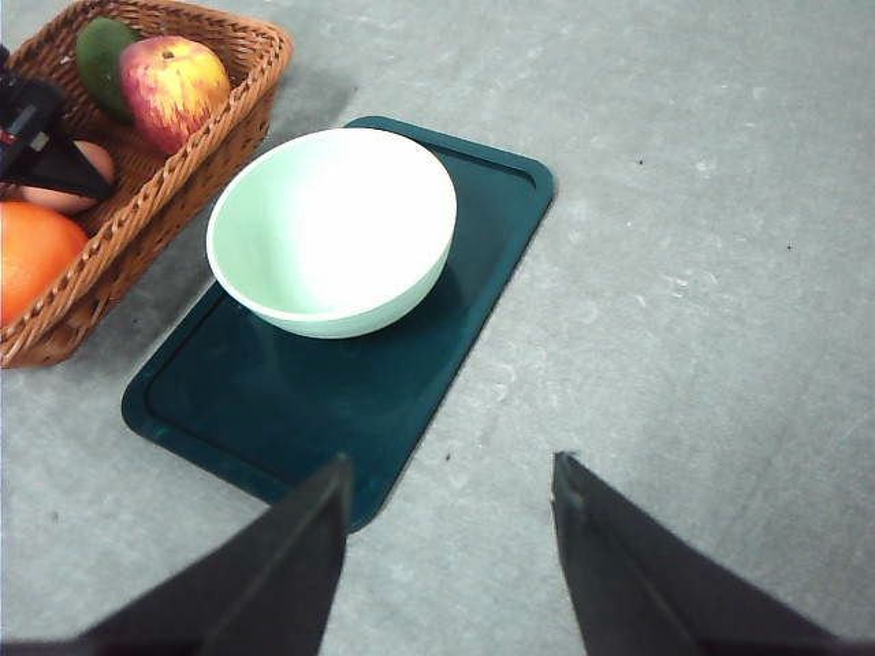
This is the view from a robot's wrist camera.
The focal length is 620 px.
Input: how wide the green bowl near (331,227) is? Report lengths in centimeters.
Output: 12.9
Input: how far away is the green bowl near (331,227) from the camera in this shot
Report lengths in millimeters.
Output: 382
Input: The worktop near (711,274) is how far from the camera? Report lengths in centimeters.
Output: 36.3
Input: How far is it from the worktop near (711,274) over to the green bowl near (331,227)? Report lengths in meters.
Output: 0.229
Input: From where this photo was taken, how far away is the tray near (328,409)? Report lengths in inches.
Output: 13.2
